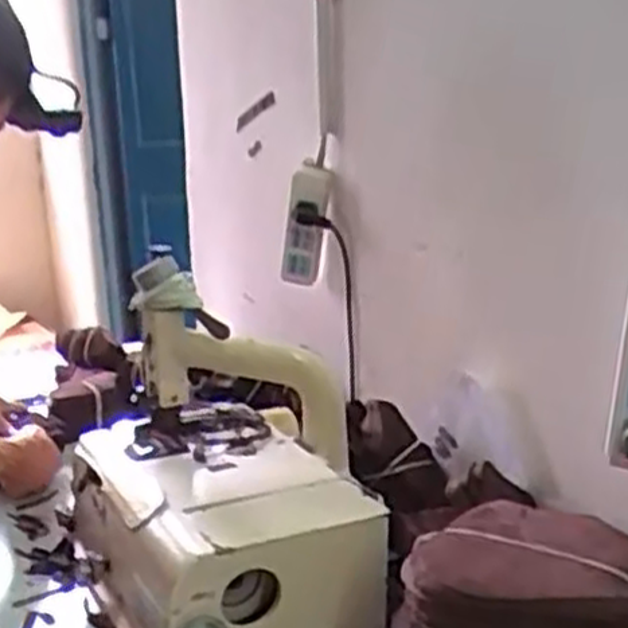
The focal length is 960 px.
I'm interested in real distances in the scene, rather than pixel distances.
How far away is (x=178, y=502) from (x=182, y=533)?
1.60 inches

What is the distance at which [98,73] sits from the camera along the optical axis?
8.946 feet

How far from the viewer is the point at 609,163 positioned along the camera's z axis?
1074 millimetres

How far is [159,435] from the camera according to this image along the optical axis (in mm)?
1041

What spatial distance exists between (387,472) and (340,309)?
0.322m

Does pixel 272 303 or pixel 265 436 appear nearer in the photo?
pixel 265 436

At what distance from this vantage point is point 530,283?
130.9cm

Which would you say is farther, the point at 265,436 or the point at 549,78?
the point at 265,436

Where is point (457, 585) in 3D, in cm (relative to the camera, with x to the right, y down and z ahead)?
(11.5, 21.6, 75.4)

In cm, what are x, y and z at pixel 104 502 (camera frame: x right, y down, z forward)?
(-21.8, 19.5, 97.8)

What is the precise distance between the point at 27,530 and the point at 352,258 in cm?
53.7

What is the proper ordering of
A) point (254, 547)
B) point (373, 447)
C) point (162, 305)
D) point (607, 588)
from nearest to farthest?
point (607, 588), point (254, 547), point (162, 305), point (373, 447)

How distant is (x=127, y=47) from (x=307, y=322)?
1.426 metres

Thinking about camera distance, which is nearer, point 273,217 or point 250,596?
point 250,596

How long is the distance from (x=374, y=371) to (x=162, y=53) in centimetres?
142.0

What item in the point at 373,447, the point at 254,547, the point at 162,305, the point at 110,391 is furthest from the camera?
the point at 110,391

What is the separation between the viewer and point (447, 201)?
4.207 feet

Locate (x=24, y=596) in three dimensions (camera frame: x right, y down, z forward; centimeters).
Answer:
(-30.9, 30.2, 99.9)

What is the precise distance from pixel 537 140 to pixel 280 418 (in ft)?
1.378

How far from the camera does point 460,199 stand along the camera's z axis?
123.0 cm

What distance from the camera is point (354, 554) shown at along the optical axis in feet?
2.933

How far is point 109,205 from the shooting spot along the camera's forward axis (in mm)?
2786

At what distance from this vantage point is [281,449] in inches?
40.85
